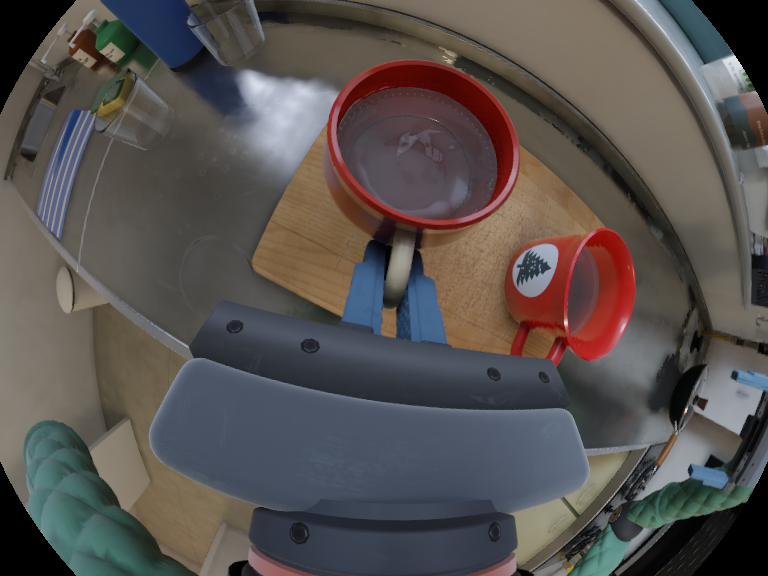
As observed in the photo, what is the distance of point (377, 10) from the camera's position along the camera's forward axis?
17.8 centimetres

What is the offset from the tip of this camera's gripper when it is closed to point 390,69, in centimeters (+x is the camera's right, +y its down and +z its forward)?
(-0.1, -8.9, -5.9)

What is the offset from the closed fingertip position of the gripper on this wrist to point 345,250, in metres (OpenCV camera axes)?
(-0.038, -0.015, 0.067)

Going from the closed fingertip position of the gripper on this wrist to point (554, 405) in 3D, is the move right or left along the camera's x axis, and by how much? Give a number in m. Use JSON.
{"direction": "right", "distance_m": 0.047}

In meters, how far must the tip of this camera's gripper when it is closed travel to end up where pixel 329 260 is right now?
0.084

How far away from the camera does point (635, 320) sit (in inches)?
11.57

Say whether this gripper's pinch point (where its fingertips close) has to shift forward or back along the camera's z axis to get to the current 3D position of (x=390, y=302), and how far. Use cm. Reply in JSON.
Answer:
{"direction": "back", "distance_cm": 3.8}

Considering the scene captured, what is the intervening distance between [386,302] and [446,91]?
125 millimetres

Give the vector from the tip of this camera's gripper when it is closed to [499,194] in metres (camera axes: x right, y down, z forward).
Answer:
(0.049, -0.025, -0.048)

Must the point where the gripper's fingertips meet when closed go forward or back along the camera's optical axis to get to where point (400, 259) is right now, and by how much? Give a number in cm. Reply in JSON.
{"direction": "back", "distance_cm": 4.4}

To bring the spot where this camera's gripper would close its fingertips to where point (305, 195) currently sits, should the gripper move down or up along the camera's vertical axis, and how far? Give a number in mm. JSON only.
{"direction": "up", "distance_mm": 65}

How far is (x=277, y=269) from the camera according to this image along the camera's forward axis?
214 mm

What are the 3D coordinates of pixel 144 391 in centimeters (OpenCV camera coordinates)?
(-151.6, 65.5, 99.8)

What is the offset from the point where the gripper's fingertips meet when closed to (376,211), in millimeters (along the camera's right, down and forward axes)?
(-7, -13, -53)

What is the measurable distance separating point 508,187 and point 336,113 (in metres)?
0.084

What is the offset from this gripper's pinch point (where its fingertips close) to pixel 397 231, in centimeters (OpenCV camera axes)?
(0.2, -0.7, -4.0)

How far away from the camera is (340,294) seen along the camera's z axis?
22.2 centimetres

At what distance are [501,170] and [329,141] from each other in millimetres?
88

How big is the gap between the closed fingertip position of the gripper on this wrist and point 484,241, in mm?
123

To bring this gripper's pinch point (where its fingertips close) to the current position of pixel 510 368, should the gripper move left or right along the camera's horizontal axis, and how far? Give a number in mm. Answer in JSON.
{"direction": "right", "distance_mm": 34}
